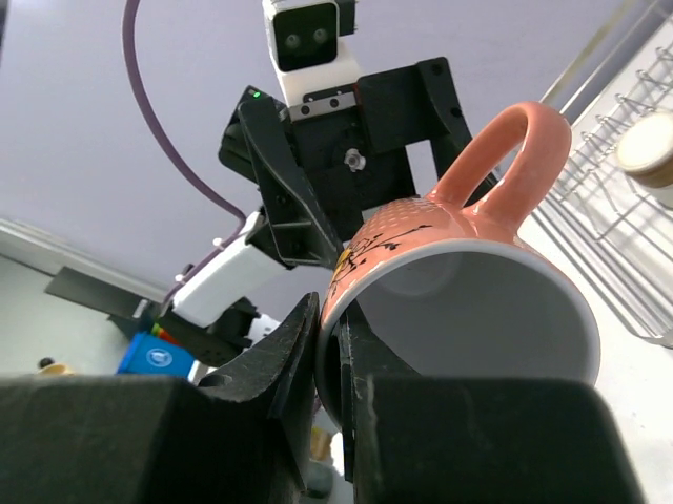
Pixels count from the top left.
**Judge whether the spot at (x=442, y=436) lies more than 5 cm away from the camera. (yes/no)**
No

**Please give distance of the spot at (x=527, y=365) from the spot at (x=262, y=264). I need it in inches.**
13.0 in

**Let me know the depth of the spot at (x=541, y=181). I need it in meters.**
0.118 m

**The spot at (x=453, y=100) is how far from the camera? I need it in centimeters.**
26.2 cm

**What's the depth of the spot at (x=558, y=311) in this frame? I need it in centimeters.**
12.8 cm

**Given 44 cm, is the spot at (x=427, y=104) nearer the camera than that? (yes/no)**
Yes

